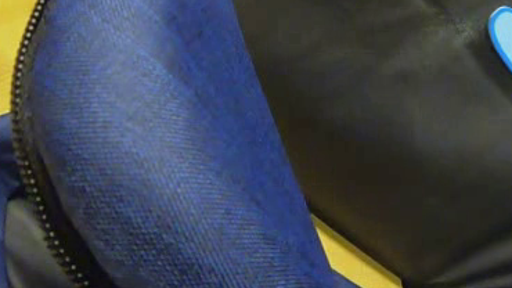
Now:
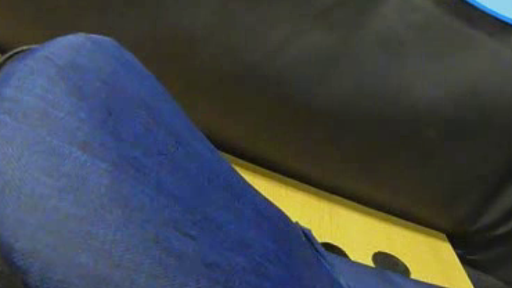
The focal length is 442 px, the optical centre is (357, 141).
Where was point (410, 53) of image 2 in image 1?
[431, 96]
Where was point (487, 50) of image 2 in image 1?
[506, 117]
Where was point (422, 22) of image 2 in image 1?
[455, 71]
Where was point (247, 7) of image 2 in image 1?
[291, 3]
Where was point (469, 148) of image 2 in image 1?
[452, 205]
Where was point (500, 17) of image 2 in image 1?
out of view
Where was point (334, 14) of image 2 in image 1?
[373, 36]
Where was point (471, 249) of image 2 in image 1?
out of view
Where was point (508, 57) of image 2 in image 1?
out of view
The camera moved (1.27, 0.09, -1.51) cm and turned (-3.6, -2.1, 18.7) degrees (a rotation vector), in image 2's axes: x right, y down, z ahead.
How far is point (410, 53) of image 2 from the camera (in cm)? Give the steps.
In image 1: (431, 96)
Lens distortion: too large to triangulate
Depth by eye ≈ 51.3 cm
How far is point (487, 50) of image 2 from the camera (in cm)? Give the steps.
In image 1: (506, 117)
Lens distortion: too large to triangulate
Depth by eye ≈ 52.6 cm
